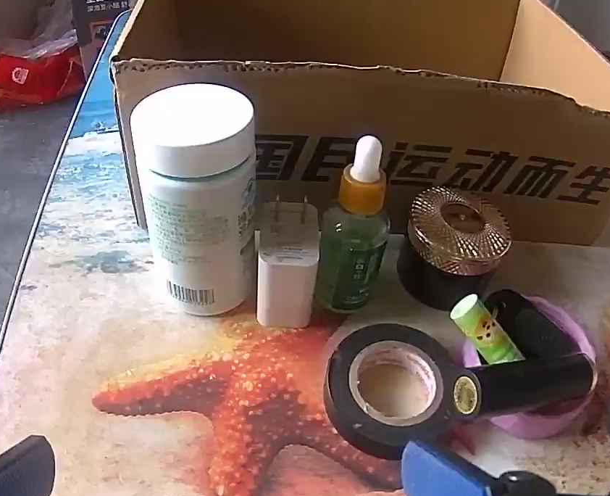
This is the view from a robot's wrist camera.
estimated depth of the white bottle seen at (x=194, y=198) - 9 inches
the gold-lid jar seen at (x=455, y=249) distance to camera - 11 inches
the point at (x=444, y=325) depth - 12 inches
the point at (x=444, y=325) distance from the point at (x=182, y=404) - 6 inches
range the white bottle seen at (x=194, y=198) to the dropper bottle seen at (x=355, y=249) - 3 inches
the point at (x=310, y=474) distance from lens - 9 inches
